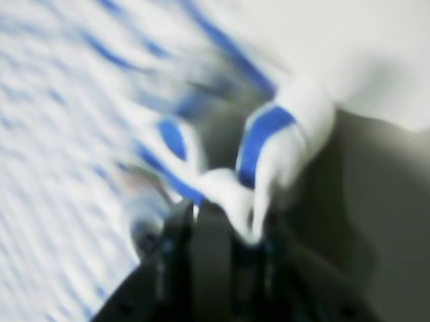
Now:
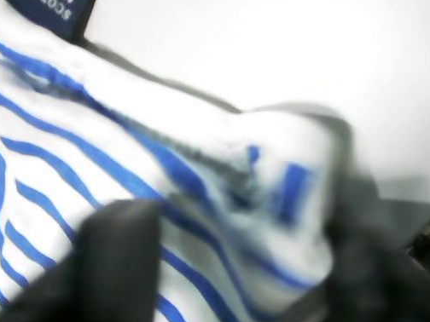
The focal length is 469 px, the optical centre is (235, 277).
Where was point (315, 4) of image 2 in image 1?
out of view
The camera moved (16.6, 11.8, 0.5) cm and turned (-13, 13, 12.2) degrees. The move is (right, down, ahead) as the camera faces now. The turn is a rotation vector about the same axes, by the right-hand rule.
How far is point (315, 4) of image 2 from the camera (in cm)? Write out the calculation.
In image 1: out of view, so can't triangulate
Depth by eye ≈ 10.6 cm
